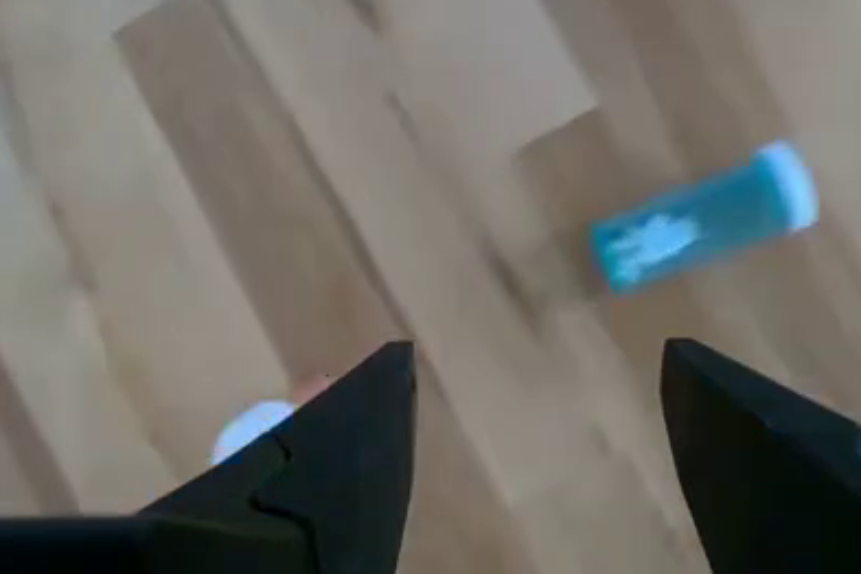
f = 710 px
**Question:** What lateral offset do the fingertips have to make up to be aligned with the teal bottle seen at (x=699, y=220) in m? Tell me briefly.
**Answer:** 0.056 meters to the right or so.

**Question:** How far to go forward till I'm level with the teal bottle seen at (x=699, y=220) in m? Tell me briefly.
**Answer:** It's 0.111 meters.

